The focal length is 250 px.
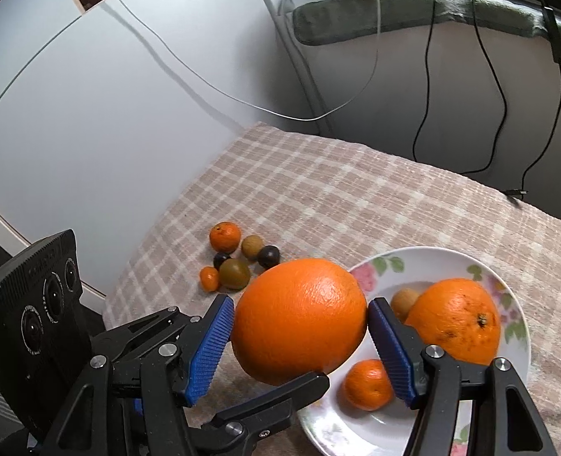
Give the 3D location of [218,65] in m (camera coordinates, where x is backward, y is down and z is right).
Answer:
(-0.378, -0.290, -0.116)

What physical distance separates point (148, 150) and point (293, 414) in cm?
42.0

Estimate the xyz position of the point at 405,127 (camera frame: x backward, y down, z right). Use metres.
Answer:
(-0.390, -0.182, 0.220)

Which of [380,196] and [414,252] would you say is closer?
[414,252]

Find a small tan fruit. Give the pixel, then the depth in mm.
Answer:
[404,300], 160 mm

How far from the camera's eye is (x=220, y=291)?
10.63 inches

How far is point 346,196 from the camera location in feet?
0.918

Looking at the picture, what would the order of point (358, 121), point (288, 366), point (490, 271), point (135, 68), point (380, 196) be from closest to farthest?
point (288, 366), point (490, 271), point (380, 196), point (135, 68), point (358, 121)

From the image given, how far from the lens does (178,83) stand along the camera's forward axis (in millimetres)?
351

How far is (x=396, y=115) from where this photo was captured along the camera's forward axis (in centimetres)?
38.5

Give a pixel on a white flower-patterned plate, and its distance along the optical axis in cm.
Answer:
[427,259], 17.0 cm

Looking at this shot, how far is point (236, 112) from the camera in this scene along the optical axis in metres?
0.448

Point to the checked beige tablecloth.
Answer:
(378, 198)

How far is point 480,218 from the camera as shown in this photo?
19.3 cm

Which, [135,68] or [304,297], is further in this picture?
[135,68]

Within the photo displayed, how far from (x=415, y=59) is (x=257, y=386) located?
17.64 inches

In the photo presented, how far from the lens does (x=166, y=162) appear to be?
1.315 feet

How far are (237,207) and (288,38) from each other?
369mm

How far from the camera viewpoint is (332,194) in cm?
28.9

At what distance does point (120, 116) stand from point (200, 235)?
0.237 metres

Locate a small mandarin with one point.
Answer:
(366, 385)
